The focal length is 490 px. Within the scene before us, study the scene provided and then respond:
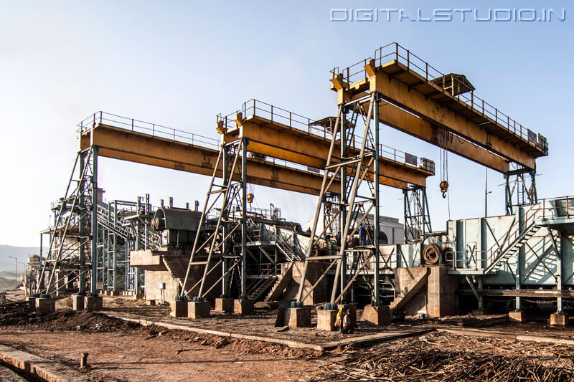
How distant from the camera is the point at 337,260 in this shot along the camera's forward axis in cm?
2002

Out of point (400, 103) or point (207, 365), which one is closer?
point (207, 365)

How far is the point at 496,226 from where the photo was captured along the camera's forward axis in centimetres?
2286

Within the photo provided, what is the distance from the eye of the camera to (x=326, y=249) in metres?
27.4

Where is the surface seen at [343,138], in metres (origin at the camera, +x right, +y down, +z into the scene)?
(2.33, -2.17, 20.27)

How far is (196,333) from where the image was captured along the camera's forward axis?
663 inches

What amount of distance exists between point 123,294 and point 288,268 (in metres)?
22.3

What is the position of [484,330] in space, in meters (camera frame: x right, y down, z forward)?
(6.40, 4.53, 15.84)

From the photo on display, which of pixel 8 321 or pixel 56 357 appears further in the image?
pixel 8 321

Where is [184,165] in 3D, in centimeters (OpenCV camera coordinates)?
(-612, -149, 2909)

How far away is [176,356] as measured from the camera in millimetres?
13438

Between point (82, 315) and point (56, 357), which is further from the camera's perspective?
point (82, 315)

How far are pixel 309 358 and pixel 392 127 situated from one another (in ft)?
41.0

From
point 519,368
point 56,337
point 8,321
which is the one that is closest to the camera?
point 519,368

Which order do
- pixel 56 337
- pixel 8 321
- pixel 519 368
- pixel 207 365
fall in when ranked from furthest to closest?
pixel 8 321 → pixel 56 337 → pixel 207 365 → pixel 519 368

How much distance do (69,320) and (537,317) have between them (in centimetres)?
2052

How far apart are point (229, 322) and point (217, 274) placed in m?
10.2

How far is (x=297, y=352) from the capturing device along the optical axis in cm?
1277

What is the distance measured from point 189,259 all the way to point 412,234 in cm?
1702

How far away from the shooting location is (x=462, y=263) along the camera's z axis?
23.8 m

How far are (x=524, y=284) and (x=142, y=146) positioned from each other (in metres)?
20.2

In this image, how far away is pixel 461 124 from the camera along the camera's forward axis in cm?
2366

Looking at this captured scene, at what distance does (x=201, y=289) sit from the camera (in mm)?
23703
